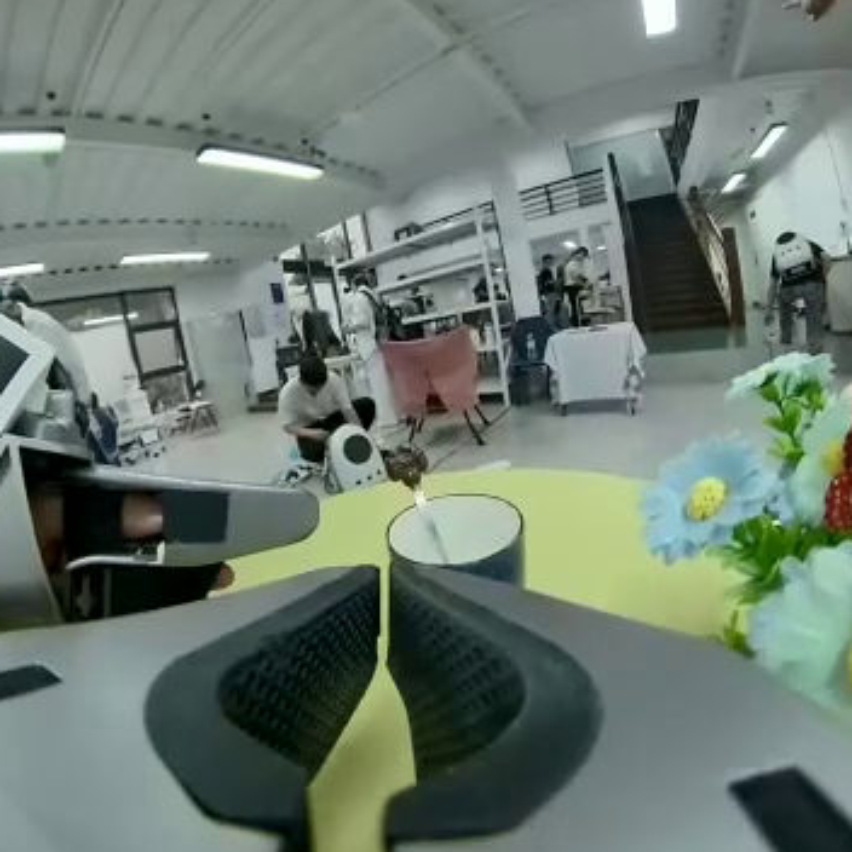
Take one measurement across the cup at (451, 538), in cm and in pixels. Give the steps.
Physical size ≈ 7.8 cm
Opposite edges: (388, 538), (524, 538)
Size in pixels = 524 - 388 = 136 px
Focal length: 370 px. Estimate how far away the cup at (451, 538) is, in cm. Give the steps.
Depth = focal length · physical size / size in pixels = 370 · 7.8 / 136 = 21.2 cm
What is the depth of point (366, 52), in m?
2.201
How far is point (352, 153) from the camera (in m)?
3.824
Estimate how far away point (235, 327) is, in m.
6.072
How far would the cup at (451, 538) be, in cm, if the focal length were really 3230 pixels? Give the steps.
Depth = focal length · physical size / size in pixels = 3230 · 7.8 / 136 = 185.2 cm
